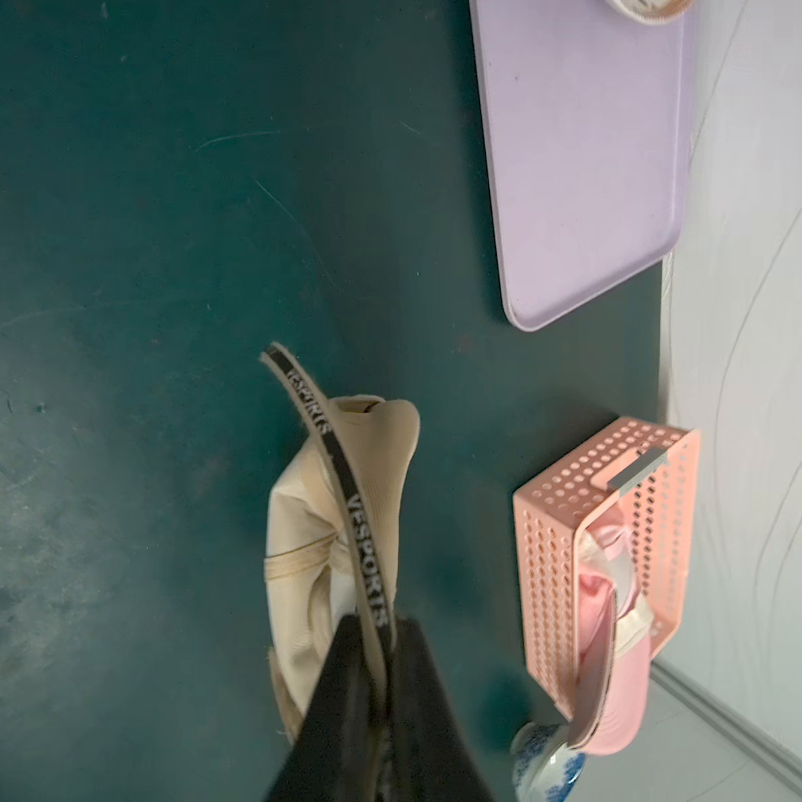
- Along the direction of approach, how far does the lilac tray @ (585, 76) lie ahead of the tips?
- 37.5 cm
- How far off are the gripper fingertips from the pink basket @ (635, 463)?
- 42.5 cm
- Find the left/right offset of the lilac tray relative to the tips of the gripper.
- 16.9 cm to the right
